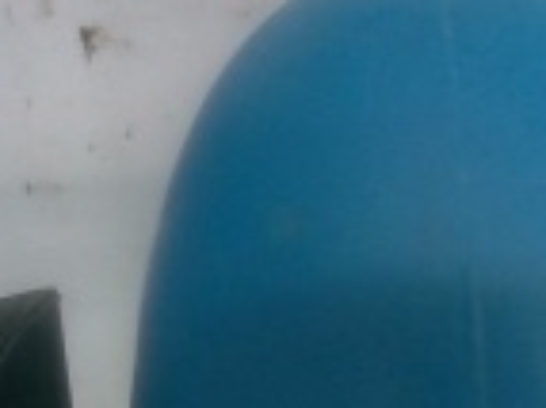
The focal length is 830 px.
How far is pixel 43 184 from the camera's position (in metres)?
0.227

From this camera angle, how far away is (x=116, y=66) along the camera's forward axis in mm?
219

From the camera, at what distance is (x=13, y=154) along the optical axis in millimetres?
227

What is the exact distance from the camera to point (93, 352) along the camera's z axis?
23.3 centimetres

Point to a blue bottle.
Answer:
(475, 348)

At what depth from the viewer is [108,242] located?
227 mm

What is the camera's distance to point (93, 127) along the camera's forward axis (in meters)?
0.222
